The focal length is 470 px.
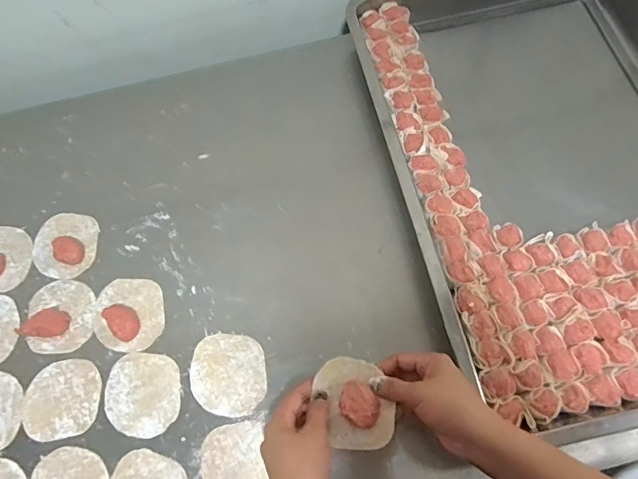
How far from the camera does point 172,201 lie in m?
0.596

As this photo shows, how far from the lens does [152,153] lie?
2.065 ft

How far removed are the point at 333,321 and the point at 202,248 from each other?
0.181m

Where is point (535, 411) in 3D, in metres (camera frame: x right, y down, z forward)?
(0.204, 0.162, 0.444)

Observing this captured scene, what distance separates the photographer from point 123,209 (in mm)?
599

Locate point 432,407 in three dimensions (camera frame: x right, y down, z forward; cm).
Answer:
(9.5, 14.0, 39.5)

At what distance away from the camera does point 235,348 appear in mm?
520

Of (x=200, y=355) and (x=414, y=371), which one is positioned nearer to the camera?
(x=414, y=371)

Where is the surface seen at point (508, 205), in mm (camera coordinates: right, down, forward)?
(229, -41, 569)

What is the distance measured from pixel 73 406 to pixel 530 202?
56.9 cm

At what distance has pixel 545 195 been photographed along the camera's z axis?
57.6 cm

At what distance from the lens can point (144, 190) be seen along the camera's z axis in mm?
604

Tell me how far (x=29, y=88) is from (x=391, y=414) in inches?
24.70

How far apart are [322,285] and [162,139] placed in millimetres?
302

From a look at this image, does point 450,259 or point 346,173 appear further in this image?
point 346,173

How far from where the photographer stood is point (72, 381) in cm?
51.8

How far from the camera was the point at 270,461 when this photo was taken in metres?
0.409

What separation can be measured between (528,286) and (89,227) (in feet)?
1.704

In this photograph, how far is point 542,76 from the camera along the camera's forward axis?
0.690 meters

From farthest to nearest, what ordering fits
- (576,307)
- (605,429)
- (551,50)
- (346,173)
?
(551,50), (346,173), (576,307), (605,429)

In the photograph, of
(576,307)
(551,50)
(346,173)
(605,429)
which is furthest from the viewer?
(551,50)

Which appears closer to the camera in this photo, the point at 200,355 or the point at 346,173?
the point at 200,355

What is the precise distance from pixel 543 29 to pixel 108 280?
0.713 metres
